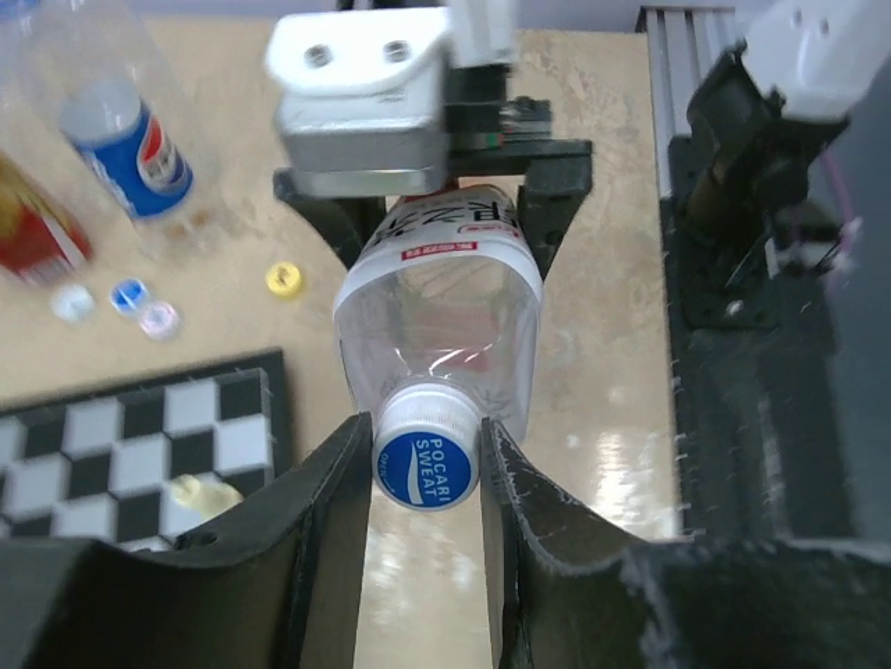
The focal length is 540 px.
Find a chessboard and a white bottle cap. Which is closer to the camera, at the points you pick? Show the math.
Chessboard: pixel (91, 460), depth ~ 37.5 cm
White bottle cap: pixel (425, 453), depth ~ 14.4 cm
Compare the depths: 14.4 < 37.5
Closer to the camera: white bottle cap
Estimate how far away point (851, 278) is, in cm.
43.3
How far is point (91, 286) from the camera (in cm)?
46.4
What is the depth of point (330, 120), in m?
0.130
